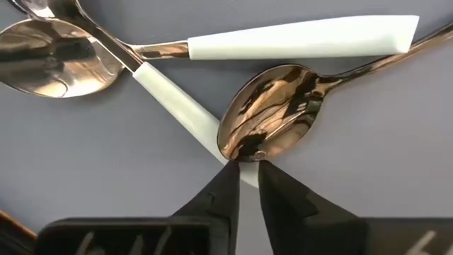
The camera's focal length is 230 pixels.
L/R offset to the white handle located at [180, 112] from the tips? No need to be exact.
left: 0.03 metres

